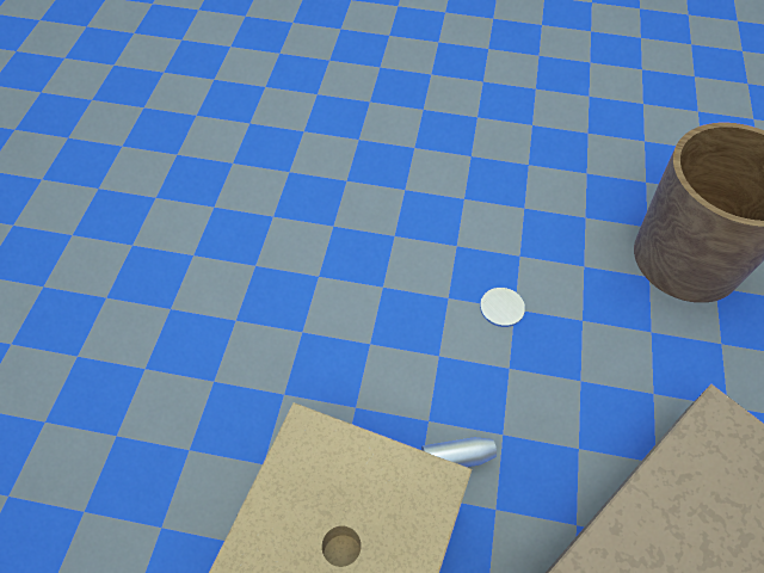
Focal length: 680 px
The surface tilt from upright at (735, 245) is 3 deg.
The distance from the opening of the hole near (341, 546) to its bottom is 0.5 inches.
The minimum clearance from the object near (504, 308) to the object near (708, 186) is 2.5 inches.
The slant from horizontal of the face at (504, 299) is 0 deg.
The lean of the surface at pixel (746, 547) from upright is 90 deg.
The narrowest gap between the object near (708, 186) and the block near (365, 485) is 5.7 inches.
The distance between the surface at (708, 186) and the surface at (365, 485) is 9.0 inches.
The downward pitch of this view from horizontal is 56 deg.
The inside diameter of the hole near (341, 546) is 0.5 inches.
